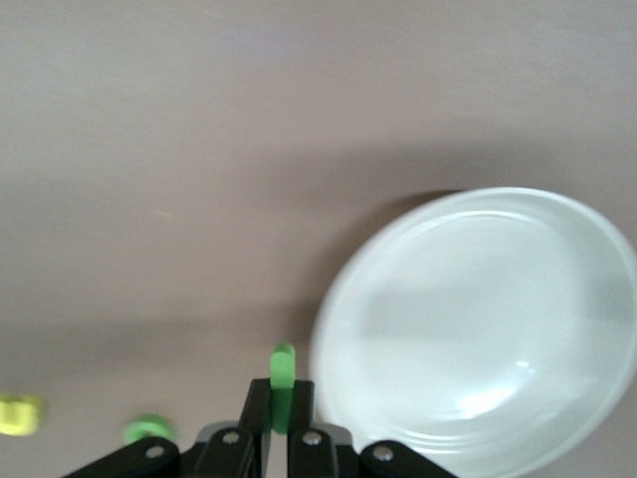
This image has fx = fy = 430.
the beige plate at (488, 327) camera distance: 0.269m.
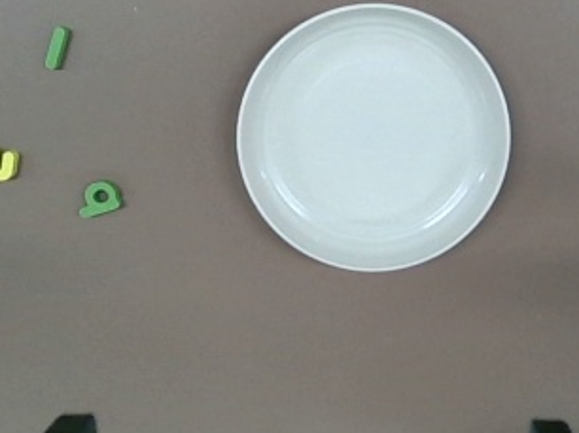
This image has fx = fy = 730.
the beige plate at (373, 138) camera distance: 0.546m.
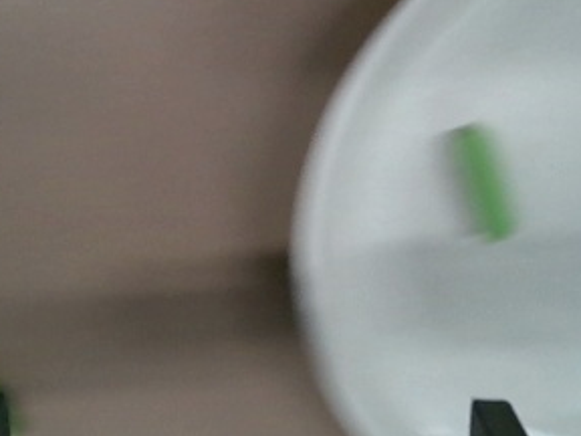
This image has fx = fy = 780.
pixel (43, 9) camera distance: 0.201m.
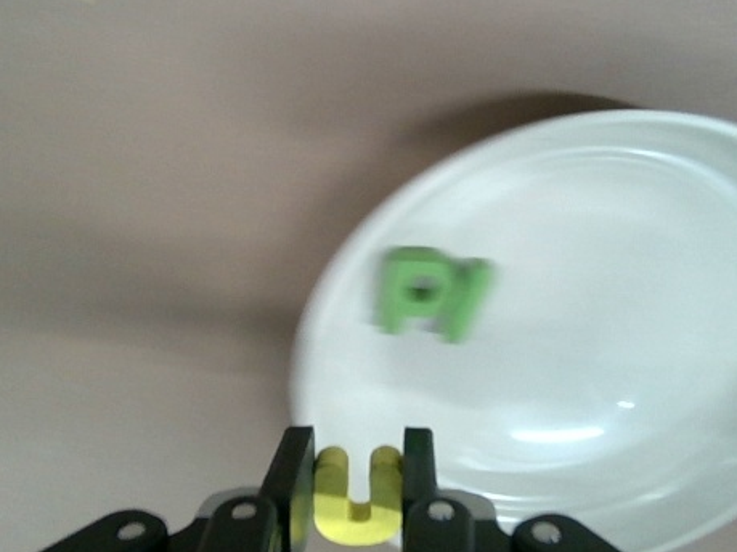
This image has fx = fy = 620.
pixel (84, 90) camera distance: 0.186m.
